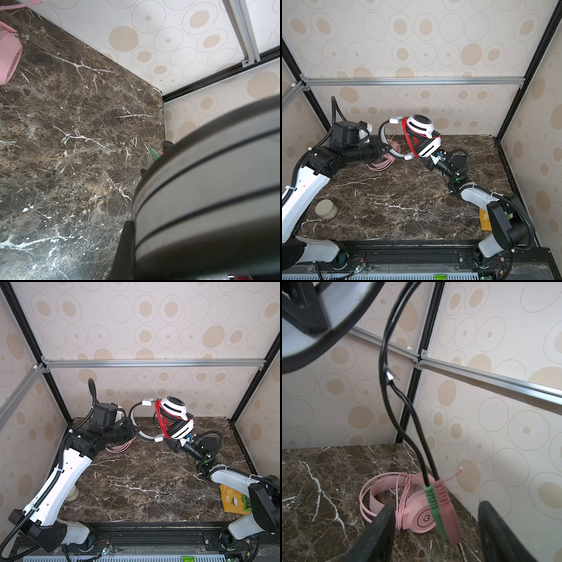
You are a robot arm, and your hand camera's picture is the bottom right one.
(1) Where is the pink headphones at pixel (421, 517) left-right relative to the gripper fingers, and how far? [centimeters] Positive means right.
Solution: -3.5
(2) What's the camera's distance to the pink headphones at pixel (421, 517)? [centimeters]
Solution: 38.7
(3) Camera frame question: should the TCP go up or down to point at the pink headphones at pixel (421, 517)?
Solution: down
